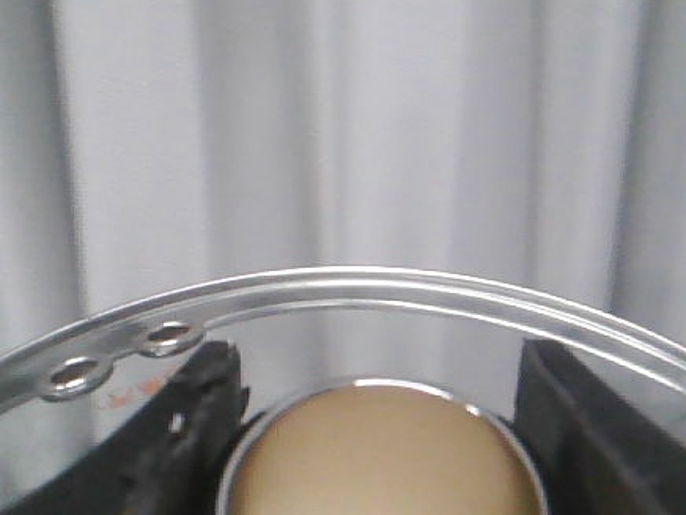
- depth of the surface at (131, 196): 48.9 centimetres
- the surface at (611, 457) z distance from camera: 8.3 centimetres
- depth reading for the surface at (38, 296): 51.1 centimetres
